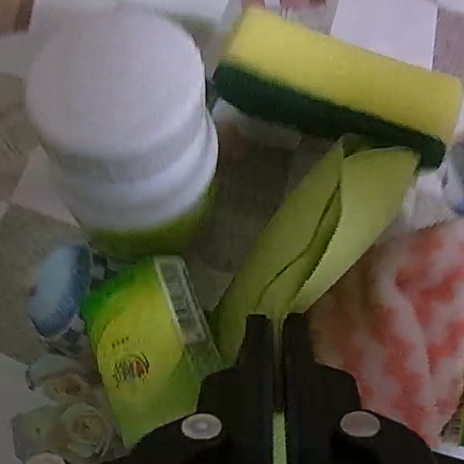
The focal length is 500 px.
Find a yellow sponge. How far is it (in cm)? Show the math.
Pixel: (281, 70)
Endpoints: (322, 136), (354, 46)
Size in the image = √((354 - 322)² + (136 - 46)²) = 96 px
Physical size ≈ 3.6 cm
Distance from the camera = focal length · physical size / size in the image = 500 · 3.6 / 96 = 18.8 cm
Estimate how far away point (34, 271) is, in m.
0.201
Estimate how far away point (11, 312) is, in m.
0.193
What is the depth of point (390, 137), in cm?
17.2
